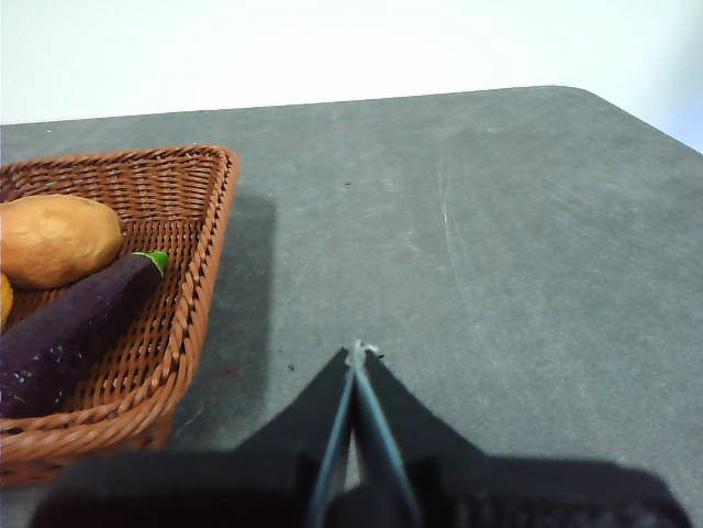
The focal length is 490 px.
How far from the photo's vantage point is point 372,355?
12.2 centimetres

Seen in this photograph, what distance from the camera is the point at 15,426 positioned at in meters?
0.18

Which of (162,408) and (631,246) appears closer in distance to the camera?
(162,408)

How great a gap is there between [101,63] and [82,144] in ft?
0.40

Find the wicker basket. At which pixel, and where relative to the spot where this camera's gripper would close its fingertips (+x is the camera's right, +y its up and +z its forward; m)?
(203, 235), offset (-0.094, 0.042, 0.165)

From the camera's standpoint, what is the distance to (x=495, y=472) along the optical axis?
0.183 ft

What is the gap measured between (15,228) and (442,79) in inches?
22.98

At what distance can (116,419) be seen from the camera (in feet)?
0.62

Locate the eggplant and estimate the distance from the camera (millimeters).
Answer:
(71, 331), 260 millimeters

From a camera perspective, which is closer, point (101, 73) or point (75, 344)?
point (75, 344)

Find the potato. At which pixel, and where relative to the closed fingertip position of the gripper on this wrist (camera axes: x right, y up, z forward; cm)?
(55, 235), offset (-19.2, 4.3, 18.1)

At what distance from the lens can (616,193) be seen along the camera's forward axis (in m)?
0.46

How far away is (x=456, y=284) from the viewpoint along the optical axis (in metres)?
0.35

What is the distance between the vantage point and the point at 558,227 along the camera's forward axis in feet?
1.36

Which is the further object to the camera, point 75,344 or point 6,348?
point 75,344

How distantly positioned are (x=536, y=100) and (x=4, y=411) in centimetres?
69.3

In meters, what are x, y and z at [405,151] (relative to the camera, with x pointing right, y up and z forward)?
(0.052, 0.126, 0.562)

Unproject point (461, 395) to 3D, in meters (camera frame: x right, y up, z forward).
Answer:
(0.056, -0.073, 0.273)

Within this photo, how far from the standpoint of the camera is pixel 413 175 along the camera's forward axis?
50.8cm

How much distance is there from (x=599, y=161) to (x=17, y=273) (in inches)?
20.51
